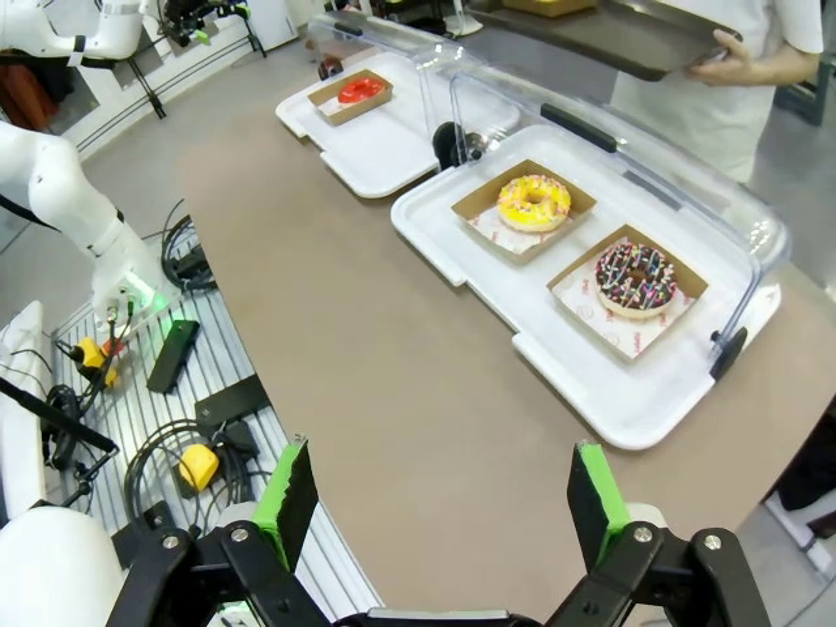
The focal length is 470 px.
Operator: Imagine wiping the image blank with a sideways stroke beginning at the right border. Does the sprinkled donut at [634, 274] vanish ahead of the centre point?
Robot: yes
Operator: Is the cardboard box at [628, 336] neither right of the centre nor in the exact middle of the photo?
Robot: no
